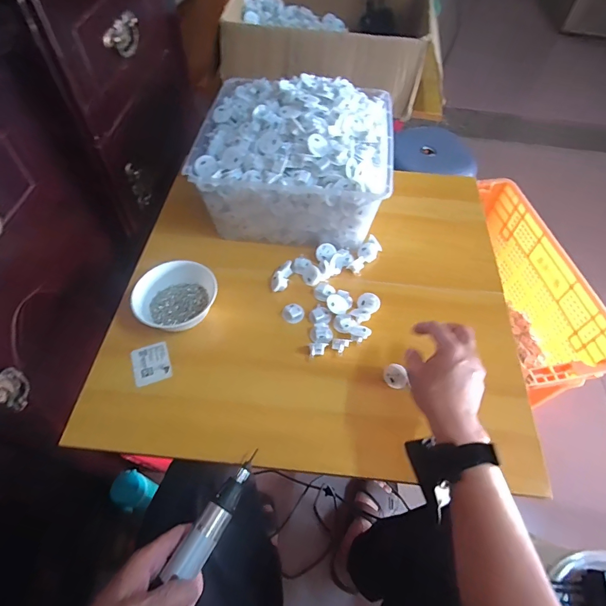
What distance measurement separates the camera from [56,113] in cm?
47.3

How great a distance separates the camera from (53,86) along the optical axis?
45.8cm

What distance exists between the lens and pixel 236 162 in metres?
0.575

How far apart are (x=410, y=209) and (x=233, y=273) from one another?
0.360 metres

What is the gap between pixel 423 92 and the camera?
0.864 m

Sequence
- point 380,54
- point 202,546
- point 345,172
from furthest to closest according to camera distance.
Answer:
point 380,54, point 345,172, point 202,546

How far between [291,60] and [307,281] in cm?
47.7

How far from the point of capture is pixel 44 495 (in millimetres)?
657

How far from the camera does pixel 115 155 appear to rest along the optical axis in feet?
1.934

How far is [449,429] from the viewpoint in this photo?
39.4 cm

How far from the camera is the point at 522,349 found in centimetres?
97.3

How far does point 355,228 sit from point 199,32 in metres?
1.163

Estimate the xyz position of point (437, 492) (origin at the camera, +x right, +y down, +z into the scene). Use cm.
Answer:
(14.4, 20.2, 41.9)

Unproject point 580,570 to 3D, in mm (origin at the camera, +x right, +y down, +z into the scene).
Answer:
(387, 373, 547)

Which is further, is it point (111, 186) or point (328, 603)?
point (328, 603)

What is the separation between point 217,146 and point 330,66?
344 millimetres

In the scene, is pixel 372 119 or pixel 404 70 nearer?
pixel 372 119

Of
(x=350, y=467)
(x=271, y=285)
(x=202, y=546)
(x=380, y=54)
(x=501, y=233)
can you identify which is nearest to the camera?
(x=202, y=546)

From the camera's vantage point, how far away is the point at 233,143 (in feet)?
1.940

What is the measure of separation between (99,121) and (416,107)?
0.667 metres

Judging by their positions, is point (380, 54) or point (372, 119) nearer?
point (372, 119)

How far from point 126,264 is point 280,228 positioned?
0.984 feet

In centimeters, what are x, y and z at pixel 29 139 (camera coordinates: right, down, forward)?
(-31.6, -18.8, 45.2)
